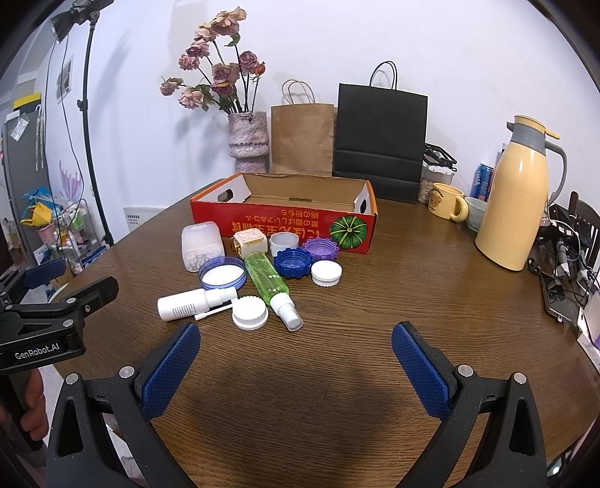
Operator: Toward the cream cube-shaped container @ (250, 240), how far does the yellow mug @ (448, 200) need to go in each camera direction: left/right, up/down, forward/back?
Robot: 46.2 centimeters to the left; 11.9 centimeters down; 15.7 centimeters back
Operator: To bring the green spray bottle @ (270, 282) to the yellow mug, should the robot move it toward the left or the right side of the image?
Robot: right
Operator: Versus the white nozzle bottle @ (193, 304), is the purple ridged cap @ (320, 249) closer or farther in camera depth?
Robot: farther
Operator: Seen from the wrist camera, is moving the purple ridged cap @ (320, 249) toward the white nozzle bottle @ (193, 304) a move to the right or to the left?
Robot: left
